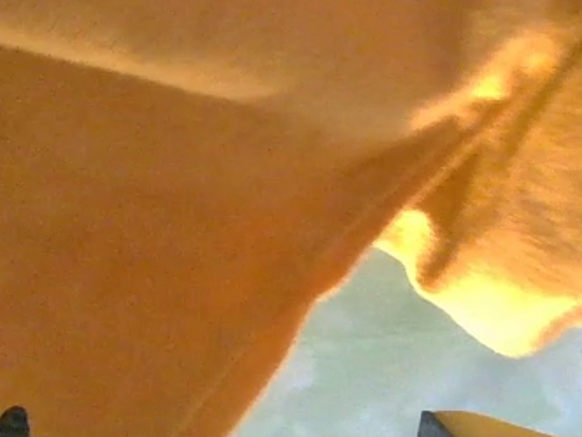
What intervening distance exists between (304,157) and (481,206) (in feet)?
0.117

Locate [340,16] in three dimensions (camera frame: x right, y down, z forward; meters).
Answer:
(0.008, -0.031, 0.106)

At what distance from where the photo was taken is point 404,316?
0.173 metres

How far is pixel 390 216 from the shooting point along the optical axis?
13.3 cm

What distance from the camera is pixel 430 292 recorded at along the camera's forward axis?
149 mm

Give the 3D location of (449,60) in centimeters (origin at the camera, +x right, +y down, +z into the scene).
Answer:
(2.6, -2.6, 11.5)

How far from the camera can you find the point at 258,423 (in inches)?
7.06

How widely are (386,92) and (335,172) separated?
20 mm

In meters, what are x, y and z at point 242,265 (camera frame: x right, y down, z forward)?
(-0.010, 0.009, 0.134)

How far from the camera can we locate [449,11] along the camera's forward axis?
0.370ft

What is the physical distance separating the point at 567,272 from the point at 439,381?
0.077 metres

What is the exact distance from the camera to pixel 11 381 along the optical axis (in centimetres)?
12.6

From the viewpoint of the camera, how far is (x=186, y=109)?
0.116m

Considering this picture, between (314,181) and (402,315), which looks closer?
(314,181)

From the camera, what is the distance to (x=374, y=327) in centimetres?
17.3

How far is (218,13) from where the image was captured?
9.9cm

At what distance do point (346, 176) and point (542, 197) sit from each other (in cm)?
3.4

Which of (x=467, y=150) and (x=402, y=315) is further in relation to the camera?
(x=402, y=315)

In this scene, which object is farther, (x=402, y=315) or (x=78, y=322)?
(x=402, y=315)

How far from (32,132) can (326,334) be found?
8.7cm
